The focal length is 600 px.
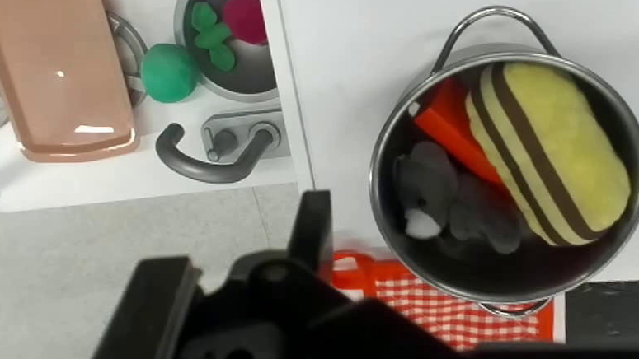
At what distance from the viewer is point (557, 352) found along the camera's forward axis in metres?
0.09

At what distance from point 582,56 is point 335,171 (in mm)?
143

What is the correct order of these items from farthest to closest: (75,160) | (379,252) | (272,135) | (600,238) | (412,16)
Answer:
(75,160) > (272,135) > (379,252) > (412,16) > (600,238)

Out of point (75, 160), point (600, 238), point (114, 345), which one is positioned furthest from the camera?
point (75, 160)

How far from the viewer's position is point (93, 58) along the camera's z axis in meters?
0.71

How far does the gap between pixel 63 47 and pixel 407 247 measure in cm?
56.2

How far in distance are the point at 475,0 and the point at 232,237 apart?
1076mm

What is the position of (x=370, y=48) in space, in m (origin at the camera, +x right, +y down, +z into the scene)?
(0.026, -0.067, 0.304)

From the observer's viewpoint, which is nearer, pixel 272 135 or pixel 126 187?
pixel 272 135

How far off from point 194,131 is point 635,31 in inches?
21.38

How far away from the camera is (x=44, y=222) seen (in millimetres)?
1399

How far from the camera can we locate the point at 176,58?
673 millimetres

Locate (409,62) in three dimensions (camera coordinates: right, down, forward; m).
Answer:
(0.046, -0.060, 0.303)

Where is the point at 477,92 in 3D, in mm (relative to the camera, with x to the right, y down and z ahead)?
(71, -39, 263)

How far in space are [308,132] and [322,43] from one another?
4.9 centimetres

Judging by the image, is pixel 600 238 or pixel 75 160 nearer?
pixel 600 238

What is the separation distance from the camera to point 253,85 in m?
0.72

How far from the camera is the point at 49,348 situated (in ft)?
5.01

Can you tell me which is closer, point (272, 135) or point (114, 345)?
point (114, 345)

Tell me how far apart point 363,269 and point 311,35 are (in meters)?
0.13

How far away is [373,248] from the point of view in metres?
0.34

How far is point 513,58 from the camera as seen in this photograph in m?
0.24

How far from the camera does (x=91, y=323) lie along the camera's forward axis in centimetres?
147.5
